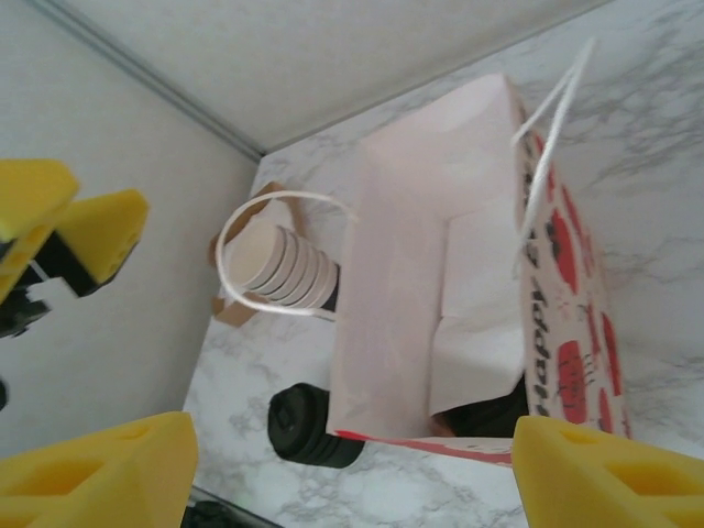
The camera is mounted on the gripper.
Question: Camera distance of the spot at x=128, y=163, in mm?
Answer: Approximately 859 mm.

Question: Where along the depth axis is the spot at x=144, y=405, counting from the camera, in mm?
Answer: 841 mm or so.

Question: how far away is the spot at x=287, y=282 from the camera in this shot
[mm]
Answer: Close to 499 mm.

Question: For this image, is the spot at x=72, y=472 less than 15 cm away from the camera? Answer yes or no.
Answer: yes

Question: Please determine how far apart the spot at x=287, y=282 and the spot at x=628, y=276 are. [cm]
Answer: My estimate is 35.1 cm.

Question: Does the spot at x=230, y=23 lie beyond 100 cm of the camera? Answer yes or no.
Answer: no

